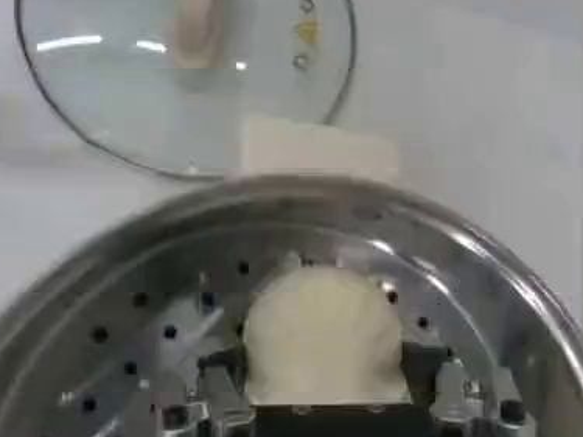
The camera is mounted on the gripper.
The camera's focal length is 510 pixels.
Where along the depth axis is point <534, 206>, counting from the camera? Approximately 47.8 centimetres.
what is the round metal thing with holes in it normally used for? steaming food
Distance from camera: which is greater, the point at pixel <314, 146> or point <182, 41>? Point <182, 41>.
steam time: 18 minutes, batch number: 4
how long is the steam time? the steam time is 18 minutes.
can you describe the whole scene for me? a shiny round metal pan with small holes sits on a white surface, and a gripper at the bottom of the view has a pale, rounded, dough-like object between its jaws. behind the pan there's a clear glass lid with a metal rim and a light-coloured handle. the picture is a bit blurry.
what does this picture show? a gripper is holding a pale, bun-like object over a shiny metal steamer with holes, with a glass lid on the white surface nearby.
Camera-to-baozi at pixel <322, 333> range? Approximately 19.2 centimetres.
